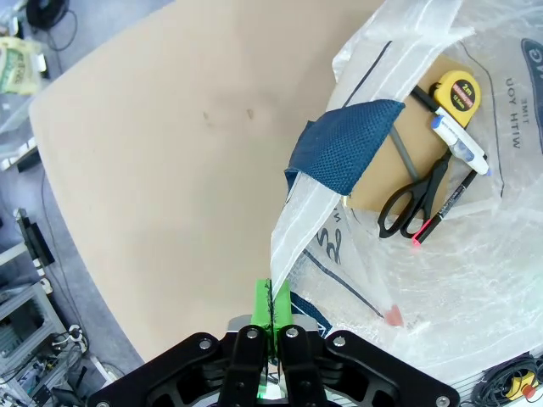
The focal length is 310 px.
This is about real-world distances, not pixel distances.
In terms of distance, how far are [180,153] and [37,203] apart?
1.896 metres

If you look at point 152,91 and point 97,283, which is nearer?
point 152,91

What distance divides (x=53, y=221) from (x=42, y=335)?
89.5 cm

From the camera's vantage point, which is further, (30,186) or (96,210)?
(30,186)

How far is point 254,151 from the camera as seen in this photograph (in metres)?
0.381

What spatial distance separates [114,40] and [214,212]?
29.5cm

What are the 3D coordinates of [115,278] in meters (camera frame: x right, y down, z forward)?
(-0.277, 0.102, 0.468)

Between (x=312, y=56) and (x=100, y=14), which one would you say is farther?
(x=100, y=14)

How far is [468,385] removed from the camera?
22.59 inches

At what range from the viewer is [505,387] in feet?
1.740

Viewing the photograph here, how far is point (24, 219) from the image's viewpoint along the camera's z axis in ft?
5.455

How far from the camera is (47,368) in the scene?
1705 mm

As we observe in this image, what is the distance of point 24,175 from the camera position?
154.6 cm

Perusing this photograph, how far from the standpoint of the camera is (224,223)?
416 millimetres

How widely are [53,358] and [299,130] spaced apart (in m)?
2.563

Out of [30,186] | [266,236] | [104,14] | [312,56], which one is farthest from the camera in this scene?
[30,186]

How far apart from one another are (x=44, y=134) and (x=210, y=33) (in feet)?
1.073

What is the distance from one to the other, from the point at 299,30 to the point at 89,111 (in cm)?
32.1

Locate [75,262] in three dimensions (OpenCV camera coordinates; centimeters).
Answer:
(-130.6, 28.1, 167.8)

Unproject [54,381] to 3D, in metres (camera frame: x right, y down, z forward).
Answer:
(-1.682, 1.229, 1.638)

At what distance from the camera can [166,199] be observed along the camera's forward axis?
1.358 ft

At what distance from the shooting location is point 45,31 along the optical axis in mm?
1163

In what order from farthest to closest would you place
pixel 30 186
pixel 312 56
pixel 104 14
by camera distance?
pixel 30 186 > pixel 104 14 > pixel 312 56
